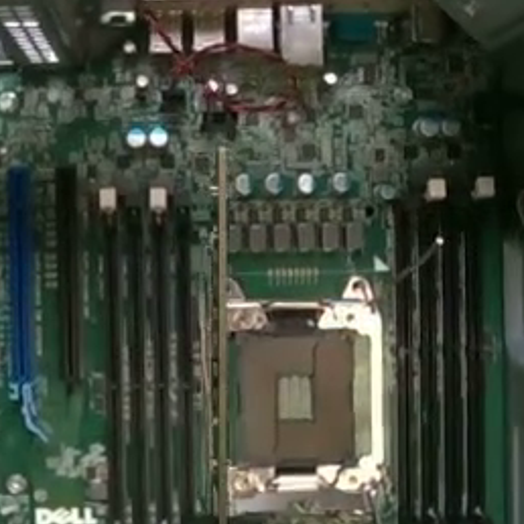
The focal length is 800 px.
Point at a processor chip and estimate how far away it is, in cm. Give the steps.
Location: (297, 378)
Edge pixels: (295, 466), (297, 336)
Size in the image = sqrt((297 - 295)**2 + (466 - 336)**2) = 130 px
True size ~ 5.7 cm
Distance = focal length * true size / size in the image = 800 * 5.7 / 130 = 35.1 cm
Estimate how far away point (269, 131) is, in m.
0.349
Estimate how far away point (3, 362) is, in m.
0.348
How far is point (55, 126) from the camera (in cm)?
34.9
